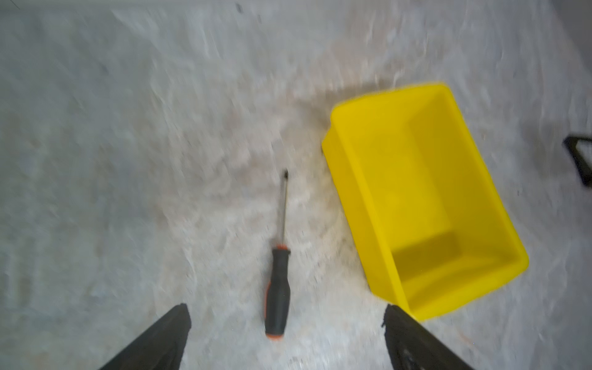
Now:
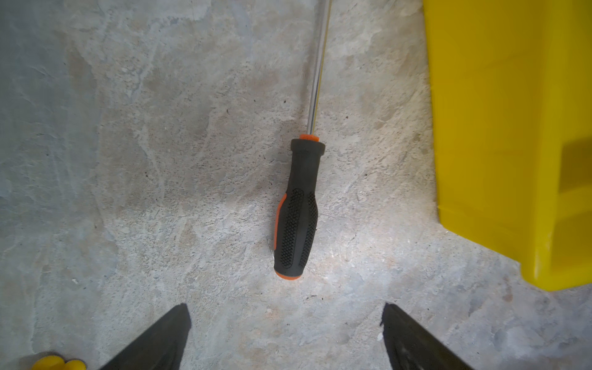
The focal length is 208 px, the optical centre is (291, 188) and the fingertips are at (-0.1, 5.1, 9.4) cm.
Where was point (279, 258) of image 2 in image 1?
[268, 323]
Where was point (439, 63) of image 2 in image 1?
[344, 204]
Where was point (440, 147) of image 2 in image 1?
[357, 244]
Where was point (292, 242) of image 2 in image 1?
[275, 310]
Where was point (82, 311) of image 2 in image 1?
out of view
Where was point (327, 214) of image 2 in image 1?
[297, 293]
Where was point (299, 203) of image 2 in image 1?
[278, 284]
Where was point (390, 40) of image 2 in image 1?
[319, 194]
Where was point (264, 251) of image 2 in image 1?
[258, 323]
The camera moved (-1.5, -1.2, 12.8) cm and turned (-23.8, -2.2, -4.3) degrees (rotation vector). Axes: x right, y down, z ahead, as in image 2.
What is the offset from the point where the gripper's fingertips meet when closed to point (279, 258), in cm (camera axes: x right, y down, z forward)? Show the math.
Same point in image 1: (268, 323)
Lens distortion: small, but non-square pixels can throw off triangulation
Depth ≈ 15.0 cm
Right of the camera ≈ -0.8 cm
Down from the camera ≈ 4.7 cm
From the fingertips = (right, down, depth) - fingertips = (-0.8, 4.7, 15.0) - (-0.1, 5.1, 9.4) = (-0.7, -0.4, 5.6) cm
Between the fingers? no
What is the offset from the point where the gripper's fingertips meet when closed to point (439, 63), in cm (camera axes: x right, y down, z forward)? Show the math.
Same point in image 1: (344, 204)
Lens distortion: small
With the camera's turn undone = (344, 204) rotated by (23.8, 2.2, 4.3) degrees = (358, 119)
Disparity in x = 358 - 439 = -81 px
Pixels from centre = 358 - 291 = 67 px
Depth = (focal length × move right - pixels from centre × move ahead) / disparity = (208 × (-1.5) - 67 × 12.8) / (-81) = (-312 - 857.6) / (-81) = -1169.6 / (-81) = 14.4 cm
Right of the camera ≈ 10.3 cm
Down from the camera ≈ -8.2 cm
From the fingertips = (right, down, depth) - fingertips = (10.3, -8.2, 14.4) - (-0.1, 5.1, 9.4) = (10.4, -13.3, 5.0) cm
Between the fingers? no
